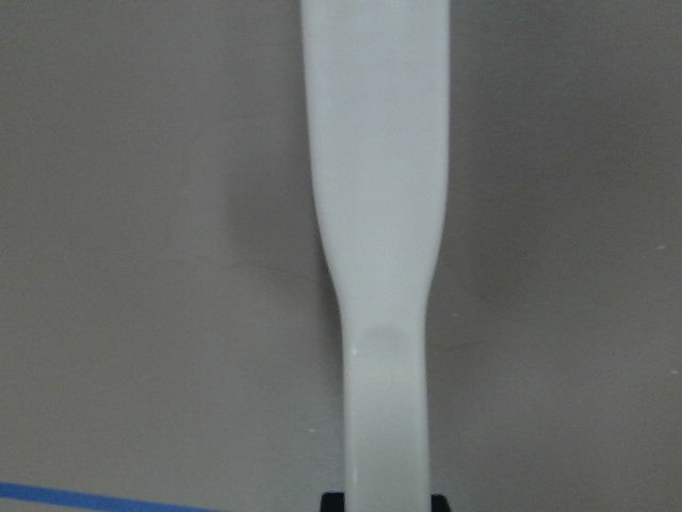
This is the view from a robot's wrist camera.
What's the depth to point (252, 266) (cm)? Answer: 23.7 cm or so.
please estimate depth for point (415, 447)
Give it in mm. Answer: Its depth is about 133 mm.
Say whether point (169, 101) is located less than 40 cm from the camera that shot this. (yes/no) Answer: yes
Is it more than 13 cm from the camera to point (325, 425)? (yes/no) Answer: yes
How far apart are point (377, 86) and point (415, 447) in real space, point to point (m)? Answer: That's roughly 0.099 m.
